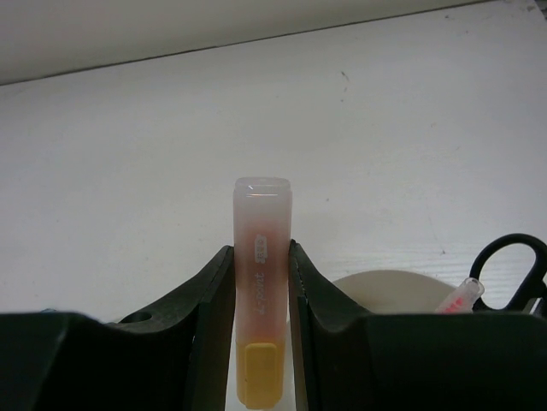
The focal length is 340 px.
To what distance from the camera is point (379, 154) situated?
380mm

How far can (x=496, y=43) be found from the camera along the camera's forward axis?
430 mm

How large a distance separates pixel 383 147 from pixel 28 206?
48.6 cm

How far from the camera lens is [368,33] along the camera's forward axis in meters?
0.499

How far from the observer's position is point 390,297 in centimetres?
22.3

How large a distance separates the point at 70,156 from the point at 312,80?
38.1 centimetres

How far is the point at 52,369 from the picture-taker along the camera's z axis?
3.1 centimetres

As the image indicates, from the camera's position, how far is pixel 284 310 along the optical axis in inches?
5.76

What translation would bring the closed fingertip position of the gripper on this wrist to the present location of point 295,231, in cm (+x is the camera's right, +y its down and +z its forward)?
(2.6, 0.6, 20.5)

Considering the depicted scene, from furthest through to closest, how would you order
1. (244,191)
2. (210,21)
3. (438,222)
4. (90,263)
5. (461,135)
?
(210,21) → (90,263) → (461,135) → (438,222) → (244,191)

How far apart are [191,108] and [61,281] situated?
288 millimetres

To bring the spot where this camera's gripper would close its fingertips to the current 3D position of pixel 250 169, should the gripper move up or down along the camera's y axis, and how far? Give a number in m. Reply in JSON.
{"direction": "up", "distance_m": 0.065}

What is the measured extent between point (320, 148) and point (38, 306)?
0.372m

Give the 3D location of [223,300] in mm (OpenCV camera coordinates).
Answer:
(-16, 28, 101)

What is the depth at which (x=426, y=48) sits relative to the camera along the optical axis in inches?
17.88

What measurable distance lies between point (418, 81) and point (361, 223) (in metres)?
0.216

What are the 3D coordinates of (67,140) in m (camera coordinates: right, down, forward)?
(-0.333, -0.107, 0.535)

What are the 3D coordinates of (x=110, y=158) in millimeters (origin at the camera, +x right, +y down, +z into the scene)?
(-238, -71, 486)

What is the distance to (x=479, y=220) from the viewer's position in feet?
1.034

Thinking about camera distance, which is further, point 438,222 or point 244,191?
point 438,222

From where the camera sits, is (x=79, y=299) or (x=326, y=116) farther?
(x=326, y=116)

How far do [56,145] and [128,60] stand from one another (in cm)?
21.9

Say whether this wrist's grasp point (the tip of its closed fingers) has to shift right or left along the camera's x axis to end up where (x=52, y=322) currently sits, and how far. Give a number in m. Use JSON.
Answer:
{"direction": "left", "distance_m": 0.017}

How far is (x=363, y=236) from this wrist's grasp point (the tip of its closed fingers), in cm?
20.6

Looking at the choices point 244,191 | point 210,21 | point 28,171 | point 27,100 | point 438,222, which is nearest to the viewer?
point 244,191

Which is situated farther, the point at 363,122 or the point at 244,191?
the point at 363,122

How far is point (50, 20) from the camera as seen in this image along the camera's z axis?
585 millimetres
